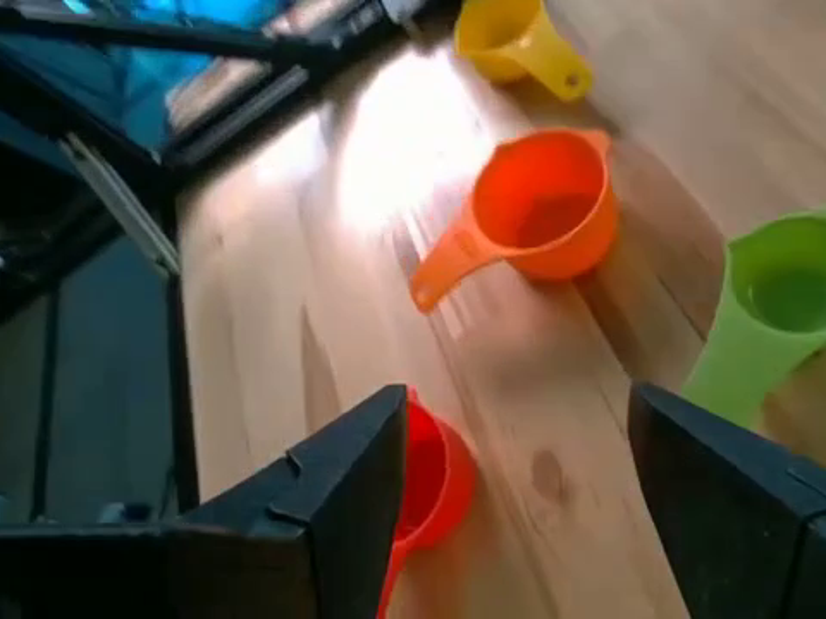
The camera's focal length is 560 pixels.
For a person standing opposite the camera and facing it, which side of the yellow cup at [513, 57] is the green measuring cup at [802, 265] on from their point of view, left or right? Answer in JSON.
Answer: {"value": "left"}
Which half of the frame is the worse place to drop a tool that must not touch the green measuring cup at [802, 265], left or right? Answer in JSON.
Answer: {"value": "right"}
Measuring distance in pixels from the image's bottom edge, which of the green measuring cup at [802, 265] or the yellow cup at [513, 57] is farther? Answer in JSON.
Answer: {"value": "the yellow cup"}
